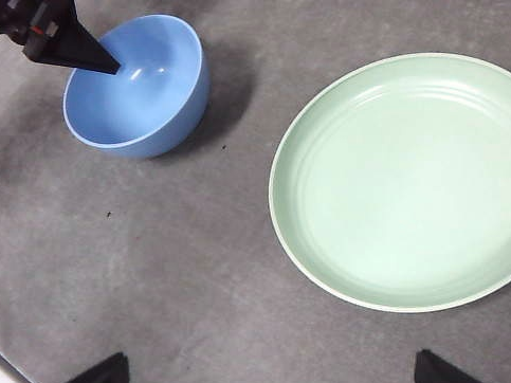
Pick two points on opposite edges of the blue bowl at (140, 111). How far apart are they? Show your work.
True size ≈ 13.0 cm
Edges: (94, 146), (192, 30)
Size in the image = √((192 − 94)² + (146 − 30)²) = 152 px
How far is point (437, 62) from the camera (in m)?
0.363
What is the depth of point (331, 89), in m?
0.379
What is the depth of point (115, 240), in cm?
42.2
